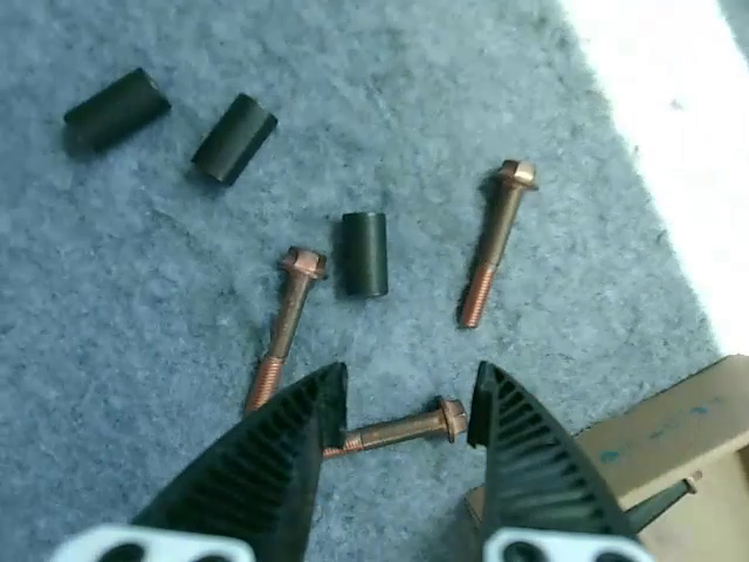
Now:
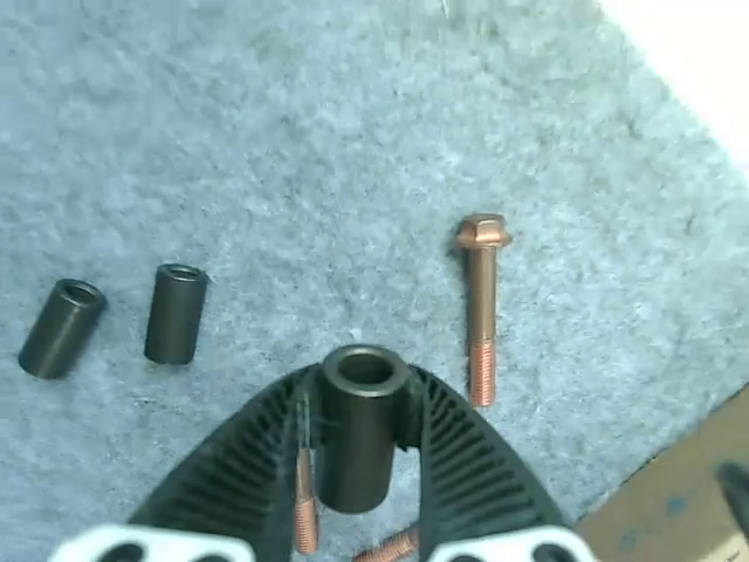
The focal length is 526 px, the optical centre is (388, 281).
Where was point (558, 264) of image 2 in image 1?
[560, 230]
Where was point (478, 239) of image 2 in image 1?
[516, 175]
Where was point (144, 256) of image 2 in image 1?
[224, 85]
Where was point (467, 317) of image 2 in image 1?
[477, 249]
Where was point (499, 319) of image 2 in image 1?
[504, 256]
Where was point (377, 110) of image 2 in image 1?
[463, 57]
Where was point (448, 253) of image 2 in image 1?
[480, 187]
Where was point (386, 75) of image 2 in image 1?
[479, 36]
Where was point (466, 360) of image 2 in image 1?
[466, 283]
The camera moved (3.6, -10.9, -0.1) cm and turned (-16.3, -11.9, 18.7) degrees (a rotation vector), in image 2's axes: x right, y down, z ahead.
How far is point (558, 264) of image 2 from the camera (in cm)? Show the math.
In image 1: (560, 230)
Lens distortion: small
With the camera's turn undone = (560, 230) rotated by (16.3, 11.9, -18.7) degrees = (655, -26)
Parallax in y = -26 - 264 = -290 px
Pixels from centre = -26 - 281 = -307 px
Depth = (focal length * move down - pixels from centre * move ahead) / parallax = (526 * (-10.9) - (-307) * (-0.1)) / (-290) = (-5733.4 - 30.7) / (-290) = -5764.1 / (-290) = 19.9 cm
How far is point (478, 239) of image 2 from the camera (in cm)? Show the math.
In image 1: (516, 175)
Lens distortion: small
With the camera's turn undone = (516, 175) rotated by (16.3, 11.9, -18.7) degrees = (585, -73)
Parallax in y = -73 - 239 = -312 px
Pixels from centre = -73 - 281 = -354 px
Depth = (focal length * move down - pixels from centre * move ahead) / parallax = (526 * (-10.9) - (-354) * (-0.1)) / (-312) = (-5733.4 - 35.4) / (-312) = -5768.8 / (-312) = 18.5 cm
